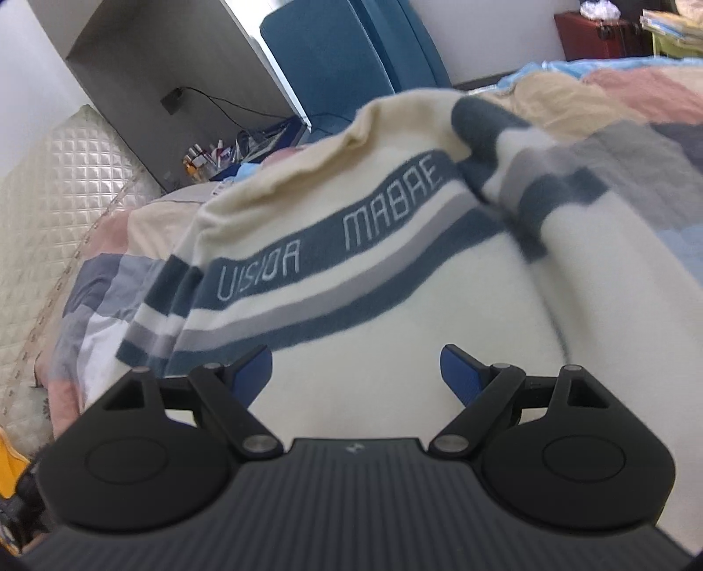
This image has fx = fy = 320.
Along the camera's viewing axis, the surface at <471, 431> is 61 mm out.
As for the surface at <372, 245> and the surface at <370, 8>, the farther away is the surface at <370, 8>.
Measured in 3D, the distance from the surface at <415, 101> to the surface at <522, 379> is 409 mm.
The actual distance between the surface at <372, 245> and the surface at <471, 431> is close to 298 mm.
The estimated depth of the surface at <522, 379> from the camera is 83 mm.
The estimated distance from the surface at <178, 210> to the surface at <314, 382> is 580 mm.
